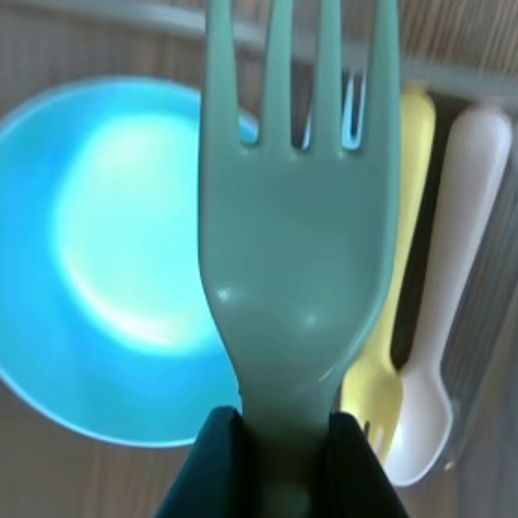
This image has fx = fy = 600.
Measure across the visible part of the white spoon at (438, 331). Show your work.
True size: about 16.0 cm
Edges: (407, 485), (486, 107)
Size in pixels = sqrt((486 - 407)^2 + (485 - 107)^2) = 386 px
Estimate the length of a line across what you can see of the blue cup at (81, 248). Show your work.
True size: about 11.5 cm
Edges: (61, 88), (107, 440)
Size in pixels = sqrt((107 - 61)^2 + (440 - 88)^2) = 355 px
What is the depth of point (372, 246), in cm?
9.1
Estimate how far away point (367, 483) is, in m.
0.069
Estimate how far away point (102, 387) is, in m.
0.214
